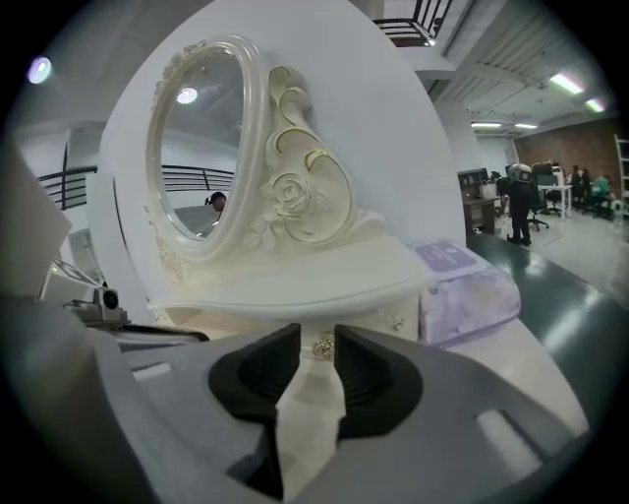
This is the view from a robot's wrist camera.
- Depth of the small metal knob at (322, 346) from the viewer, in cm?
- It's about 13.2 cm away.
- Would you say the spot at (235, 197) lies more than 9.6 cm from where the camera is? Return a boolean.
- True
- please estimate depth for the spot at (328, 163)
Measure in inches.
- 7.4 in, roughly.
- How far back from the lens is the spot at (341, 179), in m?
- 0.191 m from the camera.
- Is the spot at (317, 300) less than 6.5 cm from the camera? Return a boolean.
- False
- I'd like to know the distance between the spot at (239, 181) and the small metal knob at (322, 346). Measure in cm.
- About 26.6 cm, straight-line.
